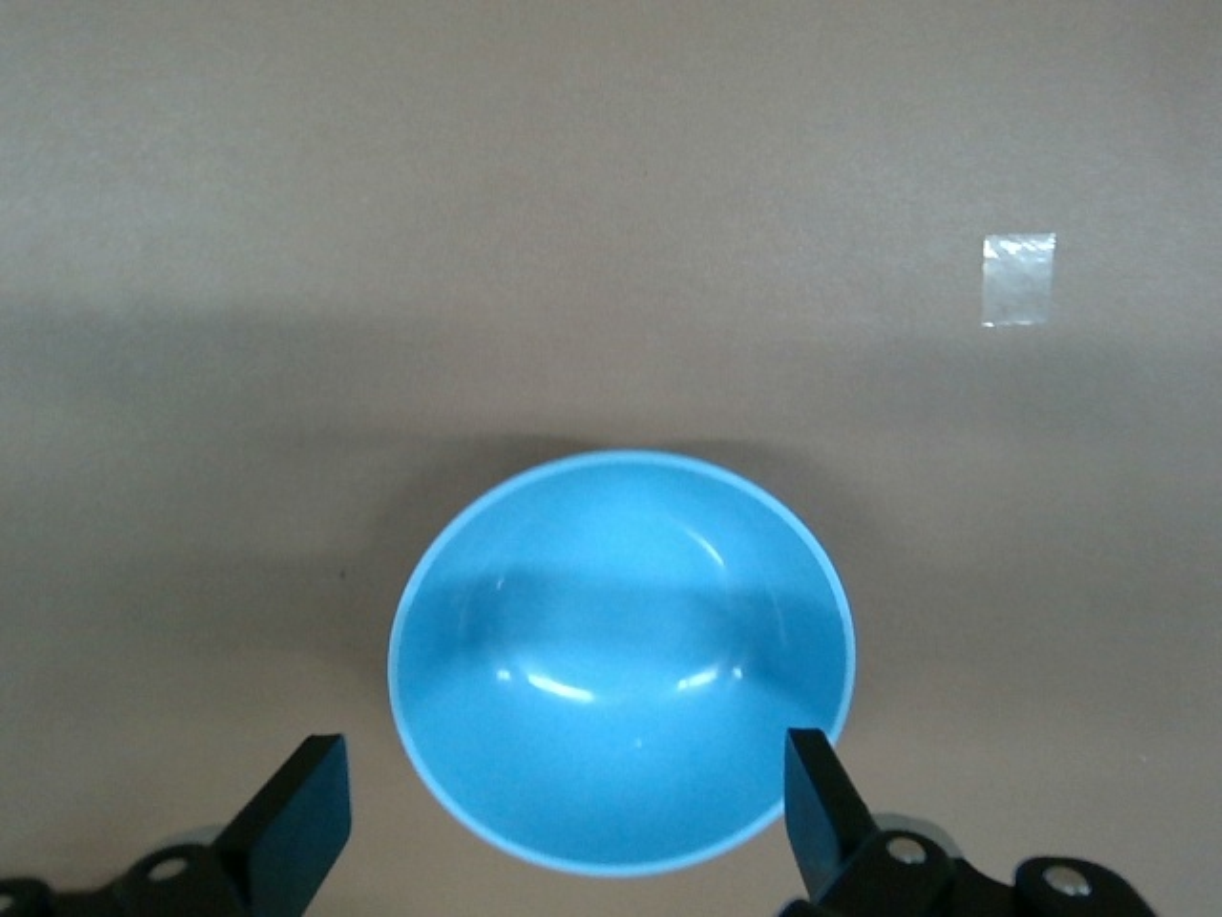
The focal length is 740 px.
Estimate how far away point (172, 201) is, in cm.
22.7
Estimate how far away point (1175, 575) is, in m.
0.275
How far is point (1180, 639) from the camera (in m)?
0.281
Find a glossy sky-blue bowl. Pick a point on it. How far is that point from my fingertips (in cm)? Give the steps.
Where the fingertips would meet: pixel (570, 746), depth ≈ 16.4 cm
Glossy sky-blue bowl: pixel (621, 625), depth ≈ 26.3 cm
Forward = object depth − fingertip depth = 26.3 − 16.4 = 9.9 cm
Right of the fingertips ≈ 1.2 cm
Down from the fingertips ≈ -0.6 cm
Straight-line distance = √(forward² + right² + down²) = √(9.9² + 1.2² + (-0.6)²) = 10.0 cm
